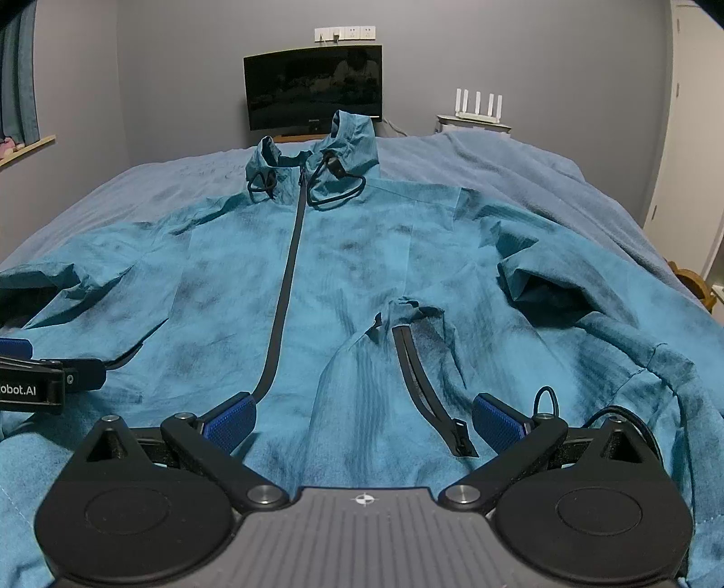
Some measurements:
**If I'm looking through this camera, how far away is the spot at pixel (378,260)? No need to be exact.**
Maybe 52cm.

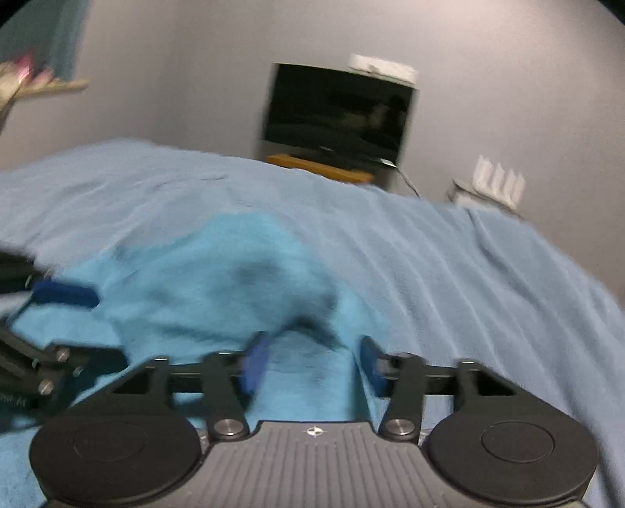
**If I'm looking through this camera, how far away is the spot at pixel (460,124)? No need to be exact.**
Maybe 136cm.

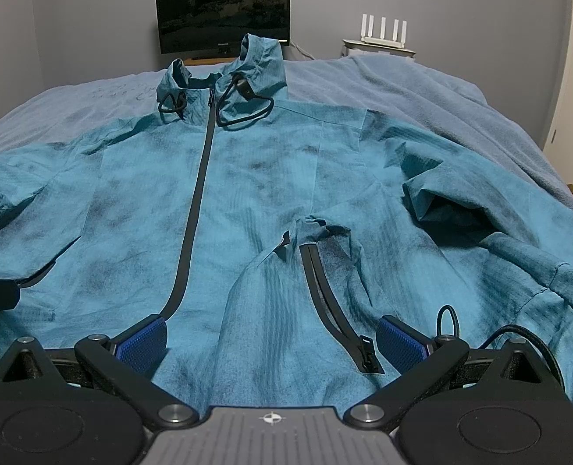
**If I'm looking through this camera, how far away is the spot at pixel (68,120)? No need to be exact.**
Maybe 73cm.

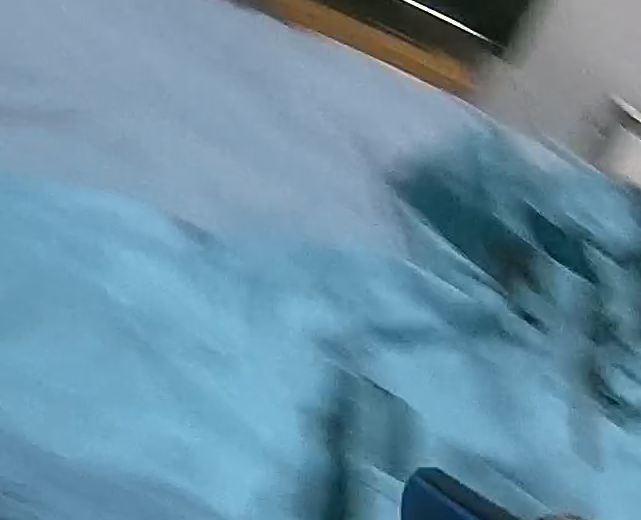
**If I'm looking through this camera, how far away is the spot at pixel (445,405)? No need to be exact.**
Maybe 54cm.

